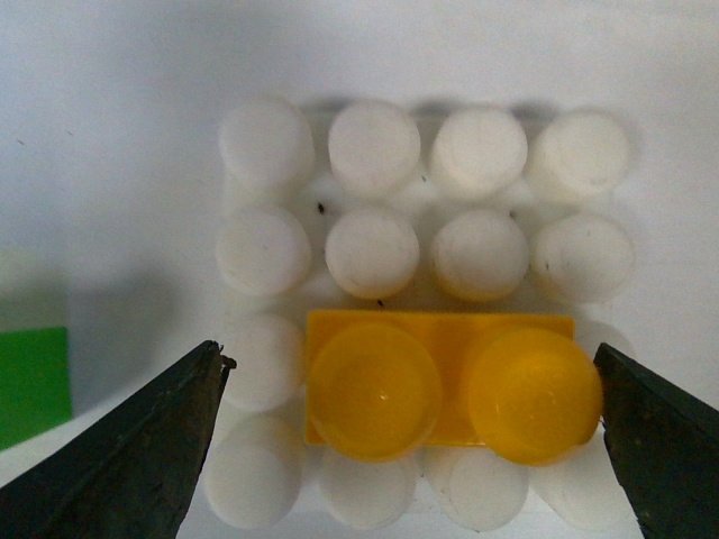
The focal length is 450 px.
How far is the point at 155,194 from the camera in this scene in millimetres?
150

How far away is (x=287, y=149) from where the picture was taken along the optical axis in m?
0.13

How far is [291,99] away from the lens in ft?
0.51

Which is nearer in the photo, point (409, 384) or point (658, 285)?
point (409, 384)

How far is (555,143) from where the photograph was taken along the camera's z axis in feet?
0.45

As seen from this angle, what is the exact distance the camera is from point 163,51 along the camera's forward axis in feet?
0.51

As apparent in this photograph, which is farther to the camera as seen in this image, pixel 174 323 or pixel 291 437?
pixel 174 323

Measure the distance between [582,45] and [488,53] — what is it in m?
0.04

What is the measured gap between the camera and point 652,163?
16.1 centimetres

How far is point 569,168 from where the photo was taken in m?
0.14

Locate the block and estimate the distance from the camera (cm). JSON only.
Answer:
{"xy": [449, 387], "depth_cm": 9.9}

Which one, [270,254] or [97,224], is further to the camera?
[97,224]

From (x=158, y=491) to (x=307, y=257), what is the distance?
0.07 metres

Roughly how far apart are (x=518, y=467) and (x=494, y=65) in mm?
134

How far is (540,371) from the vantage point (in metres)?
0.09

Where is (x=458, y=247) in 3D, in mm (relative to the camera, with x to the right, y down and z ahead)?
(29, -8, 130)

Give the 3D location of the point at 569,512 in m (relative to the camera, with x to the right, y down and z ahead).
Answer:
(0.056, 0.064, 0.119)

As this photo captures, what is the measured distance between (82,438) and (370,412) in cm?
4.8
